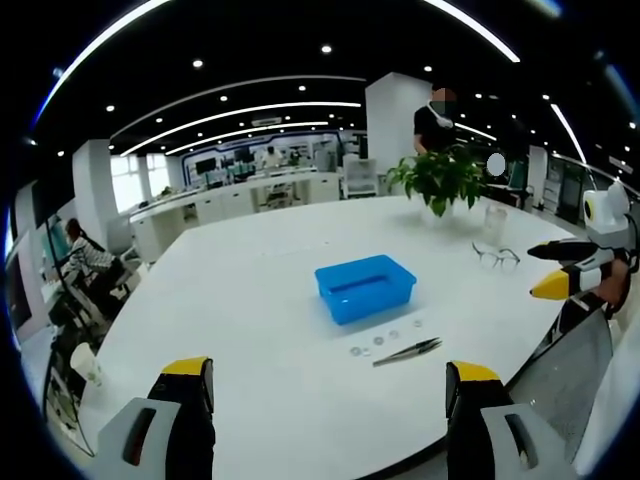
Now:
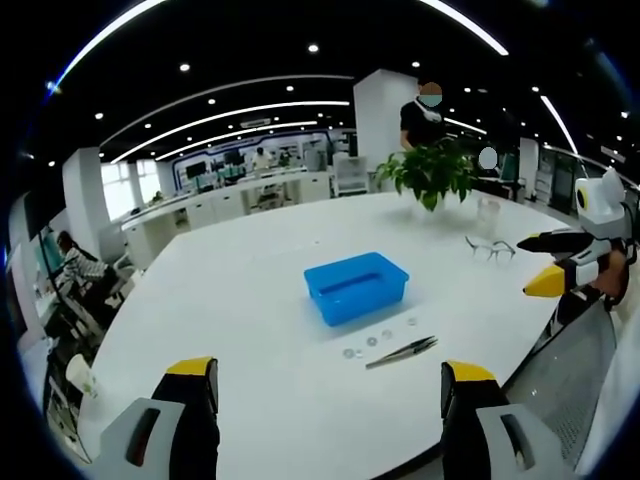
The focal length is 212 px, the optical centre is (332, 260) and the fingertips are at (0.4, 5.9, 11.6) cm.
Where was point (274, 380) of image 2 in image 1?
[280, 375]
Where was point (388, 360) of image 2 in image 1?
[394, 359]
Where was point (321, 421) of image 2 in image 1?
[327, 416]
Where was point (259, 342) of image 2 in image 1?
[266, 338]
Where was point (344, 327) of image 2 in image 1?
[352, 326]
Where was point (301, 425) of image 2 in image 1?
[306, 420]
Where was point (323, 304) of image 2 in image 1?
[333, 303]
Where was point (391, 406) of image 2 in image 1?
[395, 403]
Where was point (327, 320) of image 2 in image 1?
[336, 319]
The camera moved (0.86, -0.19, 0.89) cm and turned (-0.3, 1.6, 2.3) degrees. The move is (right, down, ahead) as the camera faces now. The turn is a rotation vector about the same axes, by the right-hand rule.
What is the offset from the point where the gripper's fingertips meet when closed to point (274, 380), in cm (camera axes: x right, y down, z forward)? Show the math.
Match in image 1: (280, 375)
Lens distortion: too large to triangulate
Depth by eye: about 25.4 cm
Right of the camera: about -8.1 cm
Down from the camera: about 16.8 cm
From the fingertips = (right, down, depth) - fingertips = (-8.1, 16.8, 25.4) - (0.4, 5.9, 11.6) = (-8.5, 10.9, 13.8) cm
Between the fingers? no
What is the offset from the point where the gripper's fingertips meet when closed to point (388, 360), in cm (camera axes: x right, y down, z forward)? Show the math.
Match in image 1: (394, 359)
Lens distortion: too large to triangulate
Depth by eye: about 27.3 cm
Right of the camera: about 8.1 cm
Down from the camera: about 14.4 cm
From the fingertips = (right, down, depth) - fingertips = (8.1, 14.4, 27.3) - (0.4, 5.9, 11.6) = (7.7, 8.5, 15.7) cm
Between the fingers? no
